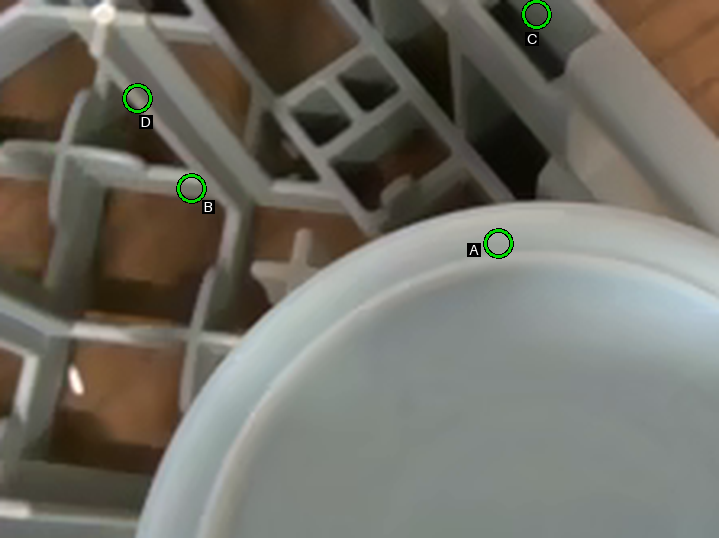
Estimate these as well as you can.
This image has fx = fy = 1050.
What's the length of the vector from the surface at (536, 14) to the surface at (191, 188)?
~113 mm
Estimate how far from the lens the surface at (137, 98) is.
~190 mm
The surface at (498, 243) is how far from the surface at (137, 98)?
~121 mm
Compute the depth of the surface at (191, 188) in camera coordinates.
~254 mm
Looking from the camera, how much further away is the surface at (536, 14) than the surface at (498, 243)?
~82 mm
